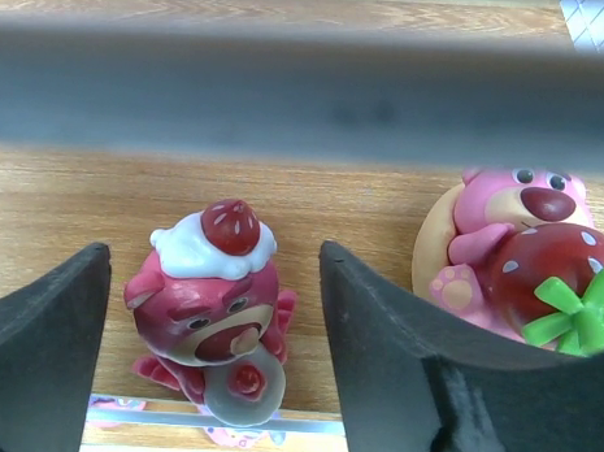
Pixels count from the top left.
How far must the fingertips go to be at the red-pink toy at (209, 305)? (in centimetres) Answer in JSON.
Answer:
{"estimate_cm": 3.8}
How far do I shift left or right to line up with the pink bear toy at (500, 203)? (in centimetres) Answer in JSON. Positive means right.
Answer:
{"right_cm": 8.0}
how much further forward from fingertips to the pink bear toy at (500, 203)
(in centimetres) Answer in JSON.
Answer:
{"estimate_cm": 0.5}
